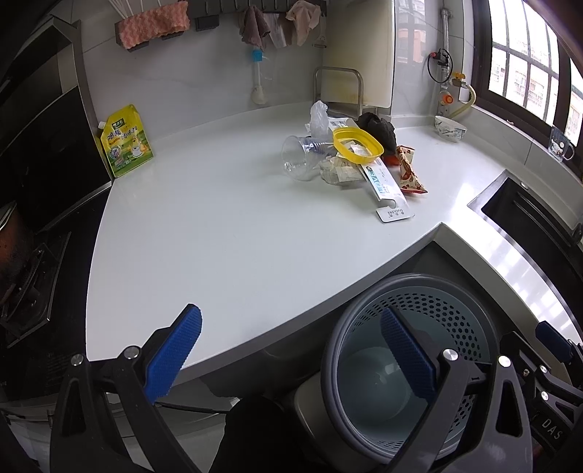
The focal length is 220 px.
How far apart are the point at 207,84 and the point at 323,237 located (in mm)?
553

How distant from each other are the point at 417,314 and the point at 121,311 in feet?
1.449

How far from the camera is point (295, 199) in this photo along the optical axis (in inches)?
12.11

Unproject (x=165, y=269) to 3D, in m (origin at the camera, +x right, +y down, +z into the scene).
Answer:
(-0.148, 0.029, 0.231)

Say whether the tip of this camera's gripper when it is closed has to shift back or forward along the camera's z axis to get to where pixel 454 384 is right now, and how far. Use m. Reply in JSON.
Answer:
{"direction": "back", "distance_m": 0.082}

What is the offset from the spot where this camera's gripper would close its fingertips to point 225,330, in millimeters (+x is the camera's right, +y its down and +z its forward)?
(-59, 42, 52)

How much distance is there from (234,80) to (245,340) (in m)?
0.649

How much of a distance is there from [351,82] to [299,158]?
1.244 feet

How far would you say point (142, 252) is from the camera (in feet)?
0.824

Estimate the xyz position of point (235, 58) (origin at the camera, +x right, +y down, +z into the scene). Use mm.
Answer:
(-158, -520, 450)

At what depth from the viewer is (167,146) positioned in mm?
517

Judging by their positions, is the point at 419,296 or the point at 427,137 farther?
the point at 427,137

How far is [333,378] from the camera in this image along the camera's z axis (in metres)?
0.208

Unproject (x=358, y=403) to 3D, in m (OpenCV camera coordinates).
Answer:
(0.138, 0.328, 0.360)

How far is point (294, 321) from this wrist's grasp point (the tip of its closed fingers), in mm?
74

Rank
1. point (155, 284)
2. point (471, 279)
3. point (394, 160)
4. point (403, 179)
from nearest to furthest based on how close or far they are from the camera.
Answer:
point (155, 284) < point (471, 279) < point (403, 179) < point (394, 160)

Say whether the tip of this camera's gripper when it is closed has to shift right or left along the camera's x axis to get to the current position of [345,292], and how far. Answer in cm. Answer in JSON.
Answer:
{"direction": "right", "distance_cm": 5.4}

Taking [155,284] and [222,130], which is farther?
[222,130]

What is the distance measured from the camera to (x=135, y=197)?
1.162 feet

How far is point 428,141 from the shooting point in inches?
19.55

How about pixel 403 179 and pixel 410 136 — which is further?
pixel 410 136

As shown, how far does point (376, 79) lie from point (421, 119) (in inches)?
11.00

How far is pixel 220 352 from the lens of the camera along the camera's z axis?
0.551ft

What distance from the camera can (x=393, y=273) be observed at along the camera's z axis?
306mm

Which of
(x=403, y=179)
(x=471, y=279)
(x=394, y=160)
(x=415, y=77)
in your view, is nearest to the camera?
(x=471, y=279)

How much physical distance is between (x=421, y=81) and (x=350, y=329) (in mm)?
755

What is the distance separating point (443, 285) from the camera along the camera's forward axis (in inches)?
10.73
